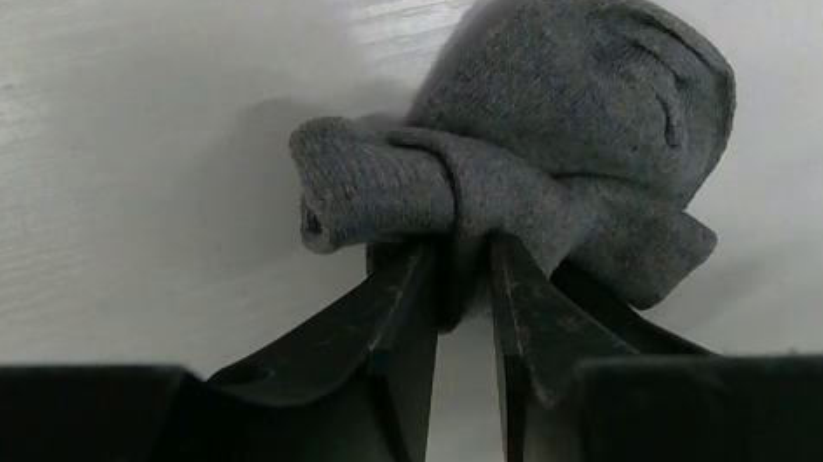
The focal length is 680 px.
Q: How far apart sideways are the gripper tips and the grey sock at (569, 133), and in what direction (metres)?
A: Right 0.024 metres
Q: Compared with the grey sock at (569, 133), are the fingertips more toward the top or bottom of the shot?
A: Bottom
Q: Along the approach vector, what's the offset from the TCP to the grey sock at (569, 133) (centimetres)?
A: 2.3 centimetres
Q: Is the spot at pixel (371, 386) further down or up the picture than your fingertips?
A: Down
